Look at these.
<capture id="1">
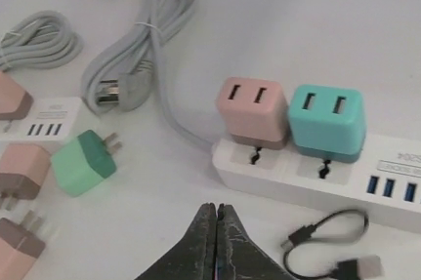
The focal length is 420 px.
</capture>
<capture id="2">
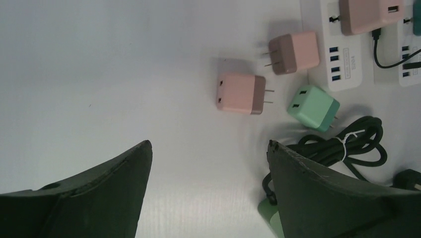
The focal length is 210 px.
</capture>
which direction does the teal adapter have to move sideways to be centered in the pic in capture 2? left
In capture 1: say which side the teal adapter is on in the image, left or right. right
